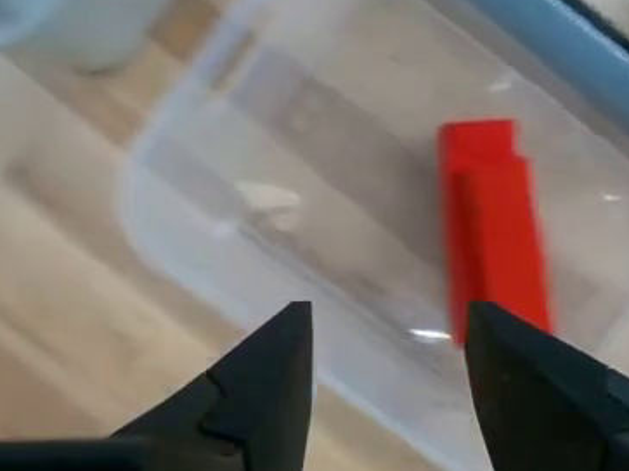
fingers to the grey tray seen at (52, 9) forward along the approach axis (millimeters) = 72
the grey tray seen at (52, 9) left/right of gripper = left
